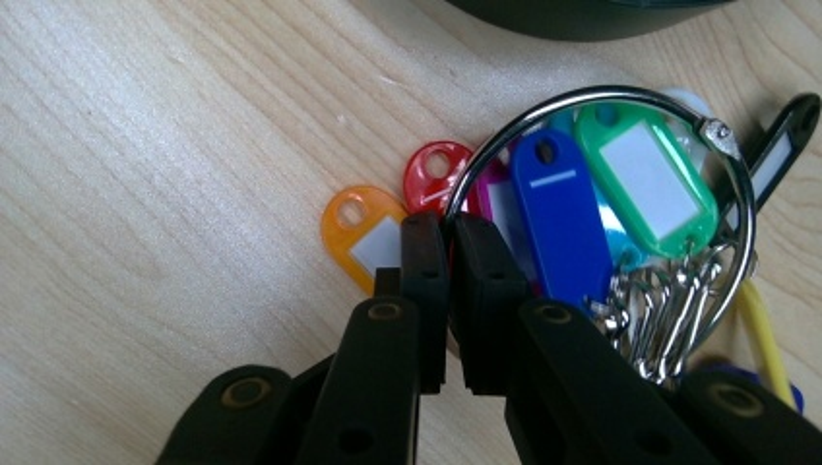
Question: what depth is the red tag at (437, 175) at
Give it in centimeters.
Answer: 11.1 centimeters.

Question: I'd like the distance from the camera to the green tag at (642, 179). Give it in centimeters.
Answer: 11.7 centimeters.

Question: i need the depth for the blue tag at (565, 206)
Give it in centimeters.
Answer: 10.8 centimeters.

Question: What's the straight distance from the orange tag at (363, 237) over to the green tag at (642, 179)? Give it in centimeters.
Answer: 7.9 centimeters.

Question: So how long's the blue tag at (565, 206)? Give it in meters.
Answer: 0.045 meters.

